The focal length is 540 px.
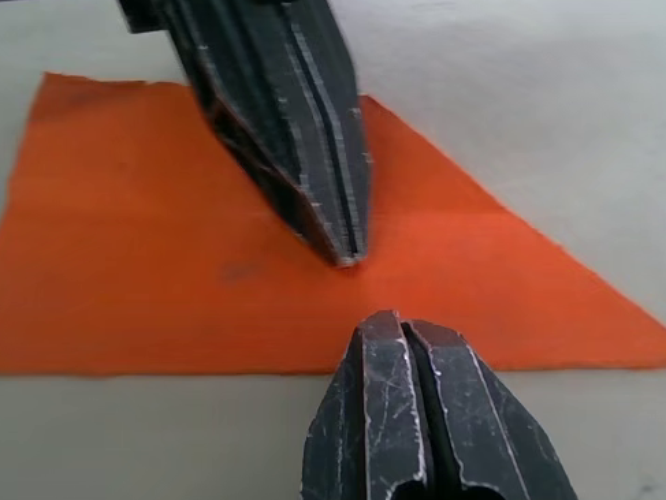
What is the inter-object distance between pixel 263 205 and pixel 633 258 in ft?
0.28

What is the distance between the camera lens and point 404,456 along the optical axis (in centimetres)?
5.9

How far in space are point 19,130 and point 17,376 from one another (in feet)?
0.21

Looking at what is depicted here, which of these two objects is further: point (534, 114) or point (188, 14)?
point (534, 114)

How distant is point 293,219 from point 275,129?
20 mm

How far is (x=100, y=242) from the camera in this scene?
4.65 inches

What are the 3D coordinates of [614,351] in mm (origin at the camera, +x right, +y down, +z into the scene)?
(56, 20, 102)

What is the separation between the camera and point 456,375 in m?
0.07

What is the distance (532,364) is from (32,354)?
3.79 inches

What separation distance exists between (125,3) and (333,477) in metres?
0.11

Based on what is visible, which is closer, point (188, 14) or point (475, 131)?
point (188, 14)

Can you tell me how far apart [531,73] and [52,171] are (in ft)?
0.43

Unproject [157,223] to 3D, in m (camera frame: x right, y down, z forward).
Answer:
(-0.038, -0.006, 0.121)

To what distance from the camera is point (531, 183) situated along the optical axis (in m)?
0.13

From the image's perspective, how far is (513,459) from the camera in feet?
0.20

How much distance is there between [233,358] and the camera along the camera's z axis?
0.340 feet

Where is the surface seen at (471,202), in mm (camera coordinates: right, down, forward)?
(32, -11, 124)

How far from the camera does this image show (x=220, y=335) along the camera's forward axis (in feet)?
0.35

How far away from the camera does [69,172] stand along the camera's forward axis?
5.00 inches

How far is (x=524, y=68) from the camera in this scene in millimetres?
156
